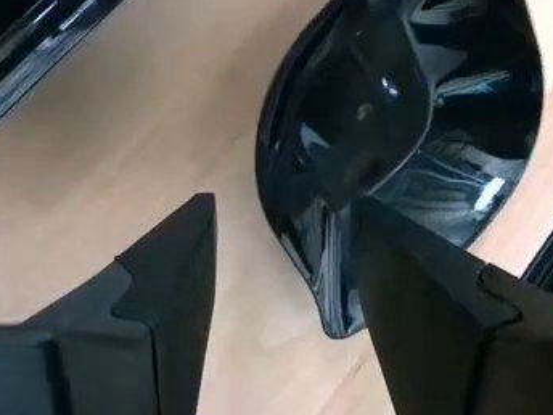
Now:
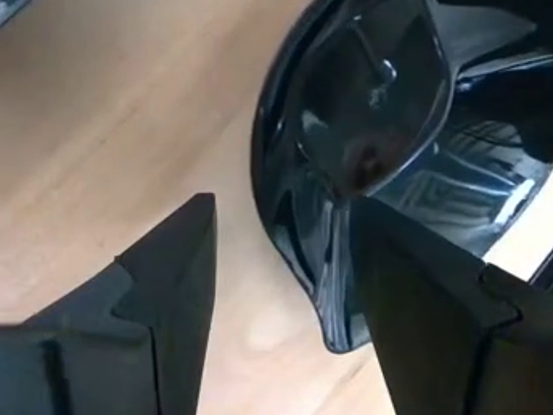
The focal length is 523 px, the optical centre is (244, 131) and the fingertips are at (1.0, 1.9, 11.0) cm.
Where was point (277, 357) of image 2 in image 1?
[285, 356]
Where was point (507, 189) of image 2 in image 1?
[479, 184]
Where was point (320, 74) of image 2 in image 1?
[315, 94]
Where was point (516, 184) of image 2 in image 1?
[486, 181]
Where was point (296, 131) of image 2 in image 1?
[295, 143]
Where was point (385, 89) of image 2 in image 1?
[372, 105]
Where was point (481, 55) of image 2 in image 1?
[453, 72]
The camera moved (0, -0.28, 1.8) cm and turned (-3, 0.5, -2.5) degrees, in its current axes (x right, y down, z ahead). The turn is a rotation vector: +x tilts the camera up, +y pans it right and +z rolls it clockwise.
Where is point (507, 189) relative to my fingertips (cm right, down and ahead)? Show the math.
Match in image 1: (479, 184)
Lens distortion: small
With the camera's turn undone = (479, 184) rotated by (3, -0.5, 2.5) degrees = (471, 166)
Shift in x = 471 - 507 = -36 px
Pixels from centre = 471 - 244 = 227 px
Depth = (focal length × move right - pixels from centre × move ahead) / shift = (523 × 0 - 227 × 1.8) / (-36) = (0 - 408.6) / (-36) = -408.6 / (-36) = 11.4 cm
Right of the camera = (x - centre x) × depth / focal length = (507 - 244) × 11.4 / 523 = 5.7 cm
Down from the camera = (y - centre y) × depth / focal length = (189 - 131) × 11.4 / 523 = 1.3 cm
Offset = (right, down, depth) - fingertips = (5.7, 1.3, 11.4) - (1.0, 1.9, 11.0) = (4.7, -0.6, 0.4) cm
Between the fingers? maybe
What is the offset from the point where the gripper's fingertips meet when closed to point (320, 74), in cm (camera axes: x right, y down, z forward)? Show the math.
Match in image 1: (315, 94)
Lens distortion: small, but the parallax is too slight for a reliable depth
Depth ≈ 10.4 cm
Right of the camera = (x - centre x) × depth / focal length = (320 - 244) × 10.4 / 523 = 1.5 cm
Down from the camera = (y - centre y) × depth / focal length = (74 - 131) × 10.4 / 523 = -1.1 cm
Offset = (right, down, depth) - fingertips = (1.5, -1.1, 10.4) - (1.0, 1.9, 11.0) = (0.5, -3.0, -0.6) cm
Between the fingers? no
